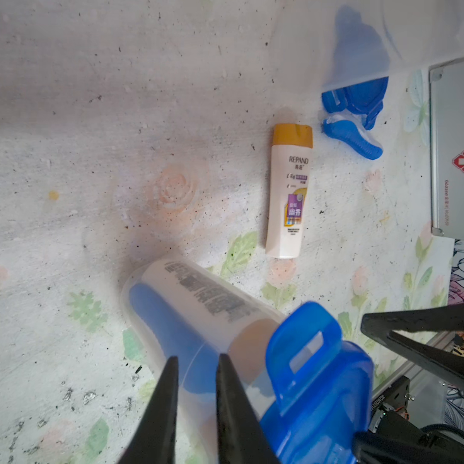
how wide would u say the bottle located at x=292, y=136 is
About 3.6 centimetres.
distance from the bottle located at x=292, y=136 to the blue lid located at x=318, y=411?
About 20.4 centimetres.
